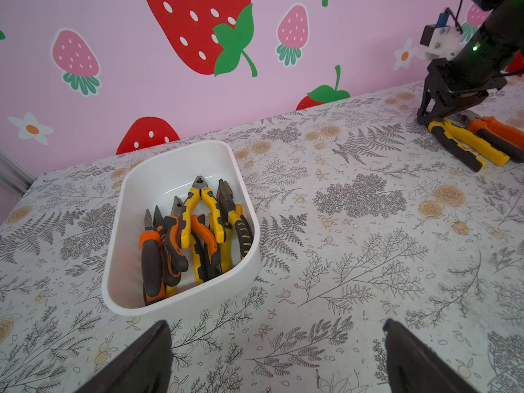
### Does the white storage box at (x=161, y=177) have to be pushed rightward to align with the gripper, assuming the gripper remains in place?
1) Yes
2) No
1) Yes

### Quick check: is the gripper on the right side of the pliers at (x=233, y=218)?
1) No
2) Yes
2) Yes

